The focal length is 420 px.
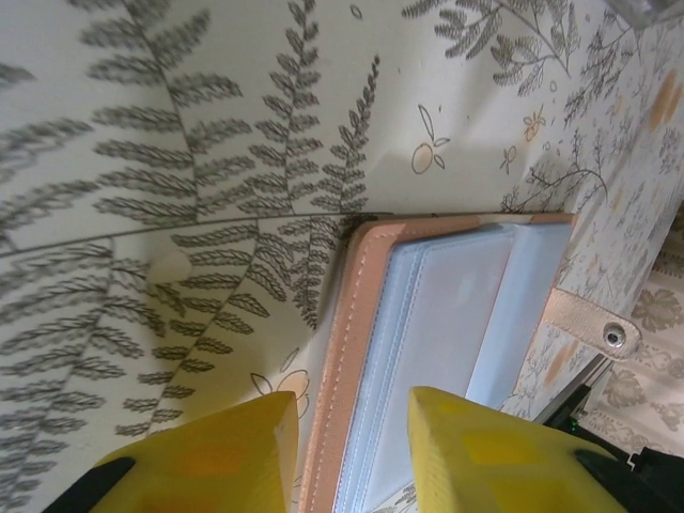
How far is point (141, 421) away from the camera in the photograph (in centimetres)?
7.6

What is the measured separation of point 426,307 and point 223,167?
0.231ft

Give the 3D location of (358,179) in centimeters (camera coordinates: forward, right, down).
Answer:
(9.4, 0.3, -1.8)

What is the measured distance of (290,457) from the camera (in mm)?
84

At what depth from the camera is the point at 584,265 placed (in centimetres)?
27.8

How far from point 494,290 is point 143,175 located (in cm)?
12.2

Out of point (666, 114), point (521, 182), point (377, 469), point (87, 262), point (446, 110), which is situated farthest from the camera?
point (666, 114)

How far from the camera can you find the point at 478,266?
131 millimetres

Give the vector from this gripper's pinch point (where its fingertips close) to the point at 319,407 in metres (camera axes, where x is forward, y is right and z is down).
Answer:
(0.014, -0.009, 0.005)

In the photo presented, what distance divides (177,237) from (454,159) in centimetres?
8.1

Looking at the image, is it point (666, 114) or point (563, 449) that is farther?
point (666, 114)

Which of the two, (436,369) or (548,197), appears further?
(548,197)

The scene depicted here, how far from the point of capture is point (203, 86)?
0.205 ft

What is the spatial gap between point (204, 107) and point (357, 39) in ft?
0.113

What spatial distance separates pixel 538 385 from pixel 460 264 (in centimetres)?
24.1

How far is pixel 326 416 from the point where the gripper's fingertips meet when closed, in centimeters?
1.8

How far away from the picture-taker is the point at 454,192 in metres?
0.125

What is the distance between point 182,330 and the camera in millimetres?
75

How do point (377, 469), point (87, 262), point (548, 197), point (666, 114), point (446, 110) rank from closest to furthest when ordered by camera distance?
1. point (87, 262)
2. point (446, 110)
3. point (377, 469)
4. point (548, 197)
5. point (666, 114)

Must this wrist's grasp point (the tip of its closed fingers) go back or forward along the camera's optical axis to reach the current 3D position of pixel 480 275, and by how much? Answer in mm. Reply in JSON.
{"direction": "forward", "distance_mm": 41}

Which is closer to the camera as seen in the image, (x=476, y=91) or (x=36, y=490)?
(x=36, y=490)

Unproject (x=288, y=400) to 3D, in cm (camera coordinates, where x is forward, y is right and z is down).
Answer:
(8.5, -1.2, 2.9)

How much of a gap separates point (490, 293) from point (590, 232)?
15.4 cm

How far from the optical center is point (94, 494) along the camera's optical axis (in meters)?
0.055

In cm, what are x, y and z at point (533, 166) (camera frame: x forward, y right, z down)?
(16.0, 7.3, -3.5)

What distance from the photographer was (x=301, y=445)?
0.115 metres

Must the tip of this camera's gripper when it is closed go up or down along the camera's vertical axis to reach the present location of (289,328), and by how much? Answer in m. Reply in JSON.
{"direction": "up", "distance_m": 0.018}
